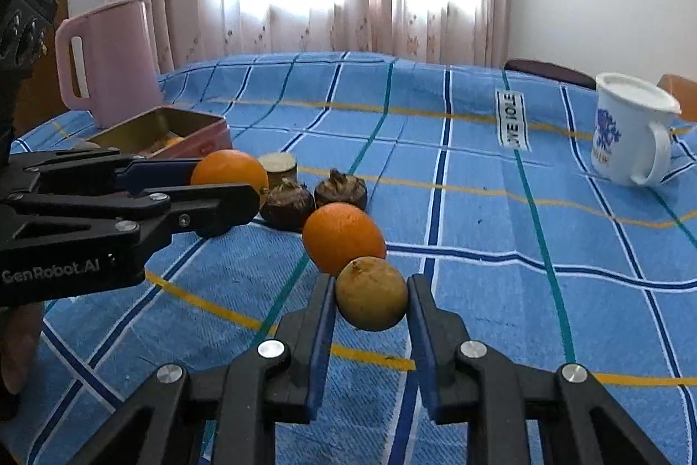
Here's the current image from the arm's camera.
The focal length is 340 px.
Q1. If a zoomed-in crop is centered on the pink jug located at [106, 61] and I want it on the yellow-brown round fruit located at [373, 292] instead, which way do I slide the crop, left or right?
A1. right

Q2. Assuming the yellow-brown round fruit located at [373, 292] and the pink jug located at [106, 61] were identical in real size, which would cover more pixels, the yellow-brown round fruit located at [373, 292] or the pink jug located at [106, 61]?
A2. the yellow-brown round fruit

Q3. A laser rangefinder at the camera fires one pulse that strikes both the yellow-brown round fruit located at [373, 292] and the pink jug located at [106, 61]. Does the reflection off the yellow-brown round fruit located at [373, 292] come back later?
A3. no

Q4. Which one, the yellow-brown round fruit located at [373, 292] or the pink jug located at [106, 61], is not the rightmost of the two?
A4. the pink jug

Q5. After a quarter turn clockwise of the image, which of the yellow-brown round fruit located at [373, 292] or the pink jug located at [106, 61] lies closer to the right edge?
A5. the pink jug

